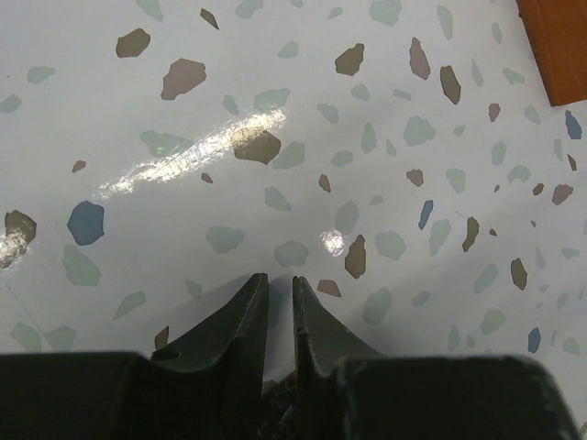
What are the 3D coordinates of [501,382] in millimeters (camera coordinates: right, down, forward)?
(18, 15, 32)

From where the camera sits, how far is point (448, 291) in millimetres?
194

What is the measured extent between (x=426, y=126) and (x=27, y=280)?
0.606 ft

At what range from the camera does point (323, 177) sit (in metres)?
0.163

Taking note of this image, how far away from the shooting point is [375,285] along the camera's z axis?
0.577 feet

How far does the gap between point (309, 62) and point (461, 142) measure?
95mm

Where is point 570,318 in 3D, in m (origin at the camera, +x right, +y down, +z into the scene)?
(0.179, 0.063, 0.234)

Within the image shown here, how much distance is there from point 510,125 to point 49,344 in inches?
9.76

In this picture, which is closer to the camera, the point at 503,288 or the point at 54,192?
the point at 54,192

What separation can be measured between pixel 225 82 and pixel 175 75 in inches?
0.76

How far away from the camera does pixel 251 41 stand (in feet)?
0.487

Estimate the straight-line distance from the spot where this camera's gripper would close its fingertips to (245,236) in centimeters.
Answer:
2.4

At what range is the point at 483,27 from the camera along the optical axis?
0.195 metres

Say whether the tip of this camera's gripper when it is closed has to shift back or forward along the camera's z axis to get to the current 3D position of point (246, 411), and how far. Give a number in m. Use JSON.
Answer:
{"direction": "back", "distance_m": 0.065}

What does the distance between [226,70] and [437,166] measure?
115 mm

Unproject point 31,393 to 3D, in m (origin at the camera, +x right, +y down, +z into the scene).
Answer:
(-0.024, 0.015, 0.031)

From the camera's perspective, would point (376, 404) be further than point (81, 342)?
No

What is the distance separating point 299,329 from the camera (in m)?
0.089

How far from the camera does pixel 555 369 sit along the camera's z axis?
23.0cm

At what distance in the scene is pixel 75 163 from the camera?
0.127m

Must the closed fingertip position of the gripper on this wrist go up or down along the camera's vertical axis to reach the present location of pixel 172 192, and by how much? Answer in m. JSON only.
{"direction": "up", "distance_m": 0.036}

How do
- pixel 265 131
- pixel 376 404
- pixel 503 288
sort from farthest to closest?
pixel 503 288
pixel 265 131
pixel 376 404

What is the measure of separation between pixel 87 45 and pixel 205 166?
5.9cm

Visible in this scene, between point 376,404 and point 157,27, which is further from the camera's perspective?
point 157,27

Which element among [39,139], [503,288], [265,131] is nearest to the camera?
[39,139]

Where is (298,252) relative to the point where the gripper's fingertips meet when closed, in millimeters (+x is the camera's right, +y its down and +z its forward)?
(8, -11, 12)

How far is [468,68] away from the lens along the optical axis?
192 mm
